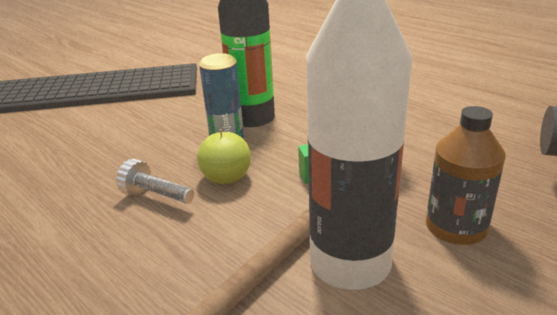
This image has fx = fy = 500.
Prompt: Judging from the image, how far is the bottle at (465, 179) from the keyboard at (90, 88)? Write numbers in words.
Response: Seventy-one centimetres.

Prompt: Judging from the image, how far is the bolt at (142, 179) from the point at (320, 92)? Write numbers in words.
Response: Thirty-three centimetres.

Prompt: Judging from the image, how far is the can at (221, 94) from the point at (192, 61)? Write numbers in words.
Response: Forty centimetres.

Prompt: Judging from the image, how far is the point at (189, 87) from the point at (360, 59)? Write numbers in words.
Response: Fifty-nine centimetres.

